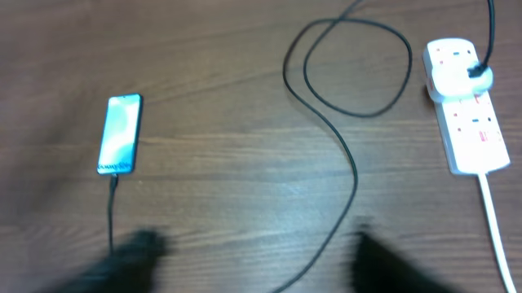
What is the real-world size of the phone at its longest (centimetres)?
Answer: ~15.7 centimetres
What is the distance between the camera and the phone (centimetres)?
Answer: ~48.6 centimetres
